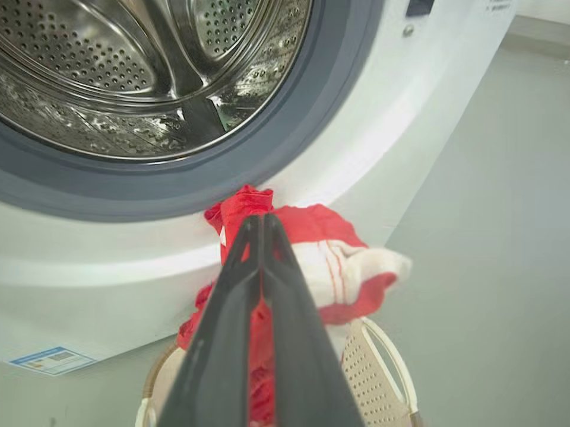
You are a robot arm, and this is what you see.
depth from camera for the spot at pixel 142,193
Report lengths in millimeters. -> roughly 280 millimeters
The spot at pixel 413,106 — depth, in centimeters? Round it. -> roughly 29 centimeters
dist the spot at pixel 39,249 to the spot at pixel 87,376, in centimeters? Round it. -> roughly 34 centimeters
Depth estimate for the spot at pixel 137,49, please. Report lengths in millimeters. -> roughly 505 millimeters
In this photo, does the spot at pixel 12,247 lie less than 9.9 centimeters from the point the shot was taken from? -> no
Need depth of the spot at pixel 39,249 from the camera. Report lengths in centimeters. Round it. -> roughly 26 centimeters
